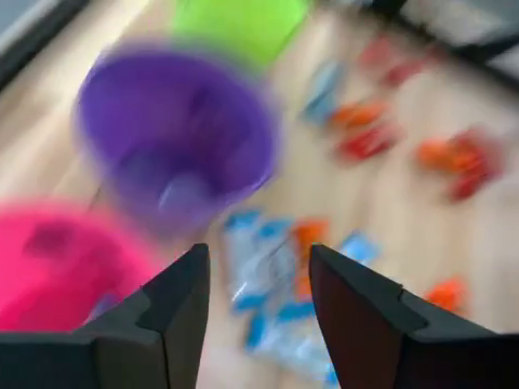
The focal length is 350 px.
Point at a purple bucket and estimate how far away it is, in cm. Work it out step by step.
Location: (178, 123)
Opposite edges: (103, 168), (256, 90)
Size in the image = sqrt((256 - 103)**2 + (168 - 90)**2) = 172 px
Physical size ~ 15.9 cm
Depth = focal length * physical size / size in the image = 350 * 15.9 / 172 = 32.4 cm
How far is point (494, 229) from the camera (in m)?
0.46
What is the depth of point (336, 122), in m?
0.46
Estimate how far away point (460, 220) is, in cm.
45.1
